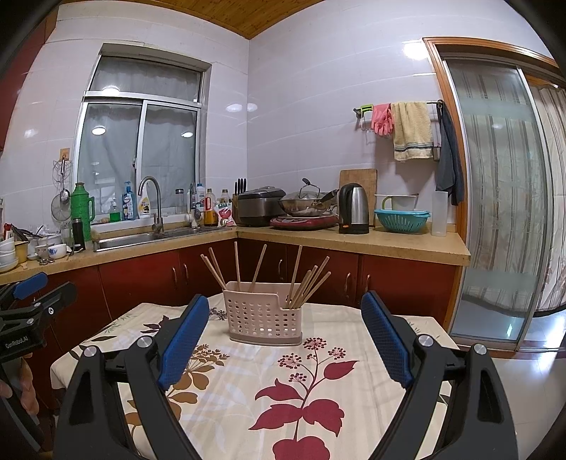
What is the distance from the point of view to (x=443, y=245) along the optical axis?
65.0 centimetres

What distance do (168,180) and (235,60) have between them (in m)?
1.451

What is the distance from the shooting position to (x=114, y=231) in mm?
1106

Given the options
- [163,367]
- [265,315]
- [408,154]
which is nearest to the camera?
[163,367]

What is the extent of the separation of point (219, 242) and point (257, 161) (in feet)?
3.316

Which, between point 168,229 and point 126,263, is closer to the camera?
point 126,263

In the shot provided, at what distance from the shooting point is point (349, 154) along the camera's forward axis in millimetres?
1310

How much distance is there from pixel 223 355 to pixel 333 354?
25.7cm

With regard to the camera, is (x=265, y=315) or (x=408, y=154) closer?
(x=265, y=315)

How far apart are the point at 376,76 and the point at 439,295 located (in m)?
1.358

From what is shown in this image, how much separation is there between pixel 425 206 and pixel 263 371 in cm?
116.5

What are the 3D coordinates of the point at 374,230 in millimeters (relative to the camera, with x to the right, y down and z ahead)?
(456, -39, 1033)

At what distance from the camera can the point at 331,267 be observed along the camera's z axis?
86.0 cm

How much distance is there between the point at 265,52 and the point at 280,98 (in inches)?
28.30

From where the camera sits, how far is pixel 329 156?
1.404m

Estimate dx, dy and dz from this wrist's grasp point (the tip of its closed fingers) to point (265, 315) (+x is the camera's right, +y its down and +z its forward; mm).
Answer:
(-44, 139, 346)

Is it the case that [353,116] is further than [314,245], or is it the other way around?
[353,116]

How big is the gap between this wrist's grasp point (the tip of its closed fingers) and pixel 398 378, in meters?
0.081

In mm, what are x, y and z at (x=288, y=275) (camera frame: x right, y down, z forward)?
(22, 173, 1023)

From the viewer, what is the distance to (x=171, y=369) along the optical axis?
67mm

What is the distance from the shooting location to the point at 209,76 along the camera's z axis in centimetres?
151.3

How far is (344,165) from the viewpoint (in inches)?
52.85

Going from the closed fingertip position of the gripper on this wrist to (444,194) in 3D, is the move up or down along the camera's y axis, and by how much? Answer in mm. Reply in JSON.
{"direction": "up", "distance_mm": 244}

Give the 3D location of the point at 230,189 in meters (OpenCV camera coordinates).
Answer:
(-0.408, -0.374, 1.605)

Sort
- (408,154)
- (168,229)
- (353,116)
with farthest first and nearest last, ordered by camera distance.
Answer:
(168,229)
(353,116)
(408,154)

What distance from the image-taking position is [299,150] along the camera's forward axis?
5.093 feet

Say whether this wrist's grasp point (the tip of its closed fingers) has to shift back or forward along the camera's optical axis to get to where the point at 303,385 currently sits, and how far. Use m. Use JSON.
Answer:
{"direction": "forward", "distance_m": 0.225}
